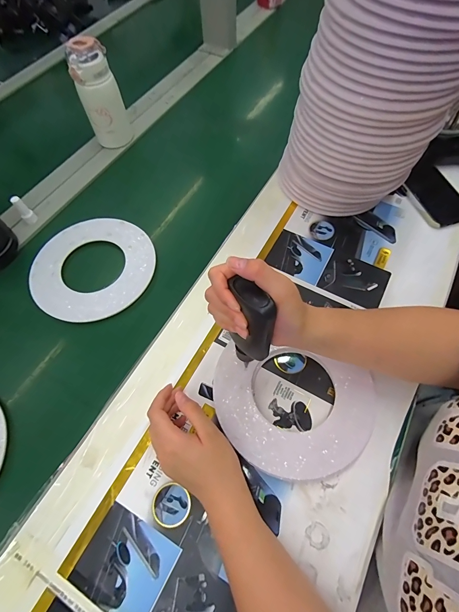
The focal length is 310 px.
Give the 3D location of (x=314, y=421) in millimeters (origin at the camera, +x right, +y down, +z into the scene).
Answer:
(105, 143, 377)

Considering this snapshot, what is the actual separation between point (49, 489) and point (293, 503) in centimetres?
27.9

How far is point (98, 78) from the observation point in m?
0.522

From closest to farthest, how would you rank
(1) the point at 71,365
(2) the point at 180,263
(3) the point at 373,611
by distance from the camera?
(3) the point at 373,611 → (1) the point at 71,365 → (2) the point at 180,263

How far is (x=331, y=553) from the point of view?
0.321 meters

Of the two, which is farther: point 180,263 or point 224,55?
point 224,55

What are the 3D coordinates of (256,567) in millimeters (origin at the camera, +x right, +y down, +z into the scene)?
(24, 232, 270)

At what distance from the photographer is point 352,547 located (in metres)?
0.325

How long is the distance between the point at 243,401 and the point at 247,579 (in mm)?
162

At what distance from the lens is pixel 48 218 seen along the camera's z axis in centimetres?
55.5

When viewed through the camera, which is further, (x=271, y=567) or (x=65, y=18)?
(x=65, y=18)

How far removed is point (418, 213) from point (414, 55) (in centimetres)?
26.9

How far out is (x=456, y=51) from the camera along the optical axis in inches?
11.75

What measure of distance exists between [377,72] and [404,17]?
52 mm

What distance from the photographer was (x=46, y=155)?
3.319 feet

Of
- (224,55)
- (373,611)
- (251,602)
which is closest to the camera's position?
(251,602)

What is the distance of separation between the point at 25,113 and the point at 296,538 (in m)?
1.228

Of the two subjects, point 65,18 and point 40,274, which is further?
point 65,18

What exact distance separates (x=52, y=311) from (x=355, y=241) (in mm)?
486

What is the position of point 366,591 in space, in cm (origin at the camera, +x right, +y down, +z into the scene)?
(14.1, 29.3, 31.3)

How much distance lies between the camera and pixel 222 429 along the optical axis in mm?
358

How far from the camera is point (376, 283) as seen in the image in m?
0.463

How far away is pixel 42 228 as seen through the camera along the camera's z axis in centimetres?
54.9
